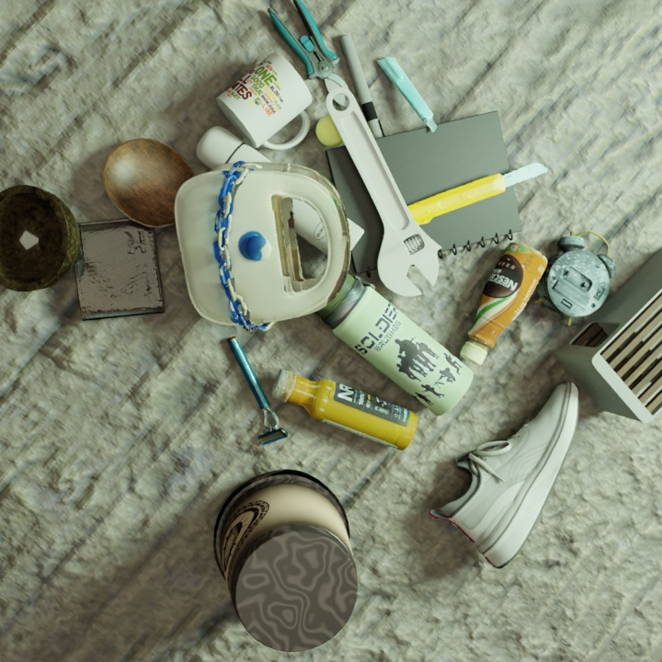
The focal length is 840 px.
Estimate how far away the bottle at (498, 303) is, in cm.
110.7
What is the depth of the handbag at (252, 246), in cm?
98.0
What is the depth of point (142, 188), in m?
1.012
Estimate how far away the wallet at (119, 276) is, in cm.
102.4
